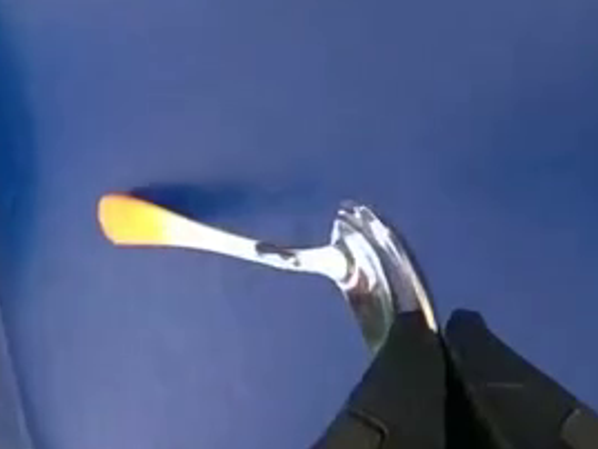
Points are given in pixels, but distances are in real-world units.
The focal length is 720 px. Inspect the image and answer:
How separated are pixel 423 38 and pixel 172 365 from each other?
125 mm

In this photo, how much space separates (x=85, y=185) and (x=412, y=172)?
0.109 metres

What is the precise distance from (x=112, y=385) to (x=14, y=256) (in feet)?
0.185

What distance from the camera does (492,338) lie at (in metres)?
0.095

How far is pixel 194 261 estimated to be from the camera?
21.7 centimetres

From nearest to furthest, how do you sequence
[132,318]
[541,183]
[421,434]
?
[421,434] < [541,183] < [132,318]

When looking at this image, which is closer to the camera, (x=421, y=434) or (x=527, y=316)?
(x=421, y=434)

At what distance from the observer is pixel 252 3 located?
0.195 meters

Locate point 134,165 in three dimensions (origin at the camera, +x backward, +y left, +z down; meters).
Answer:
(-0.222, 0.049, -0.018)

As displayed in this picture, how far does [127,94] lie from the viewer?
219mm

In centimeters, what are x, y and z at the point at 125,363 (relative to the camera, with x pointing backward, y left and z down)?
(-23.6, 5.5, 4.5)

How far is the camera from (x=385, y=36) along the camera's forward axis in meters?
0.178

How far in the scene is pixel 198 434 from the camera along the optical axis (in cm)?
22.5

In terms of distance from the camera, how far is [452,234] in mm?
178

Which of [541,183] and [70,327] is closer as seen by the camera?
[541,183]

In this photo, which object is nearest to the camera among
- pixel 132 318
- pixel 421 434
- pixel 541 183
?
pixel 421 434

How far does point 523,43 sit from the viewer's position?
16.3 cm

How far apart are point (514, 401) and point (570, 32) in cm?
11.1

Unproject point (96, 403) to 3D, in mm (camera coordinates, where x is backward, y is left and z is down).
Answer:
(-244, 67, 60)

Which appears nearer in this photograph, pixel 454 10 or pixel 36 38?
pixel 454 10

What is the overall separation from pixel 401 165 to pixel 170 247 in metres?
0.078

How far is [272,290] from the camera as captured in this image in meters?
0.206

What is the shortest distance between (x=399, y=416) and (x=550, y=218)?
0.357ft
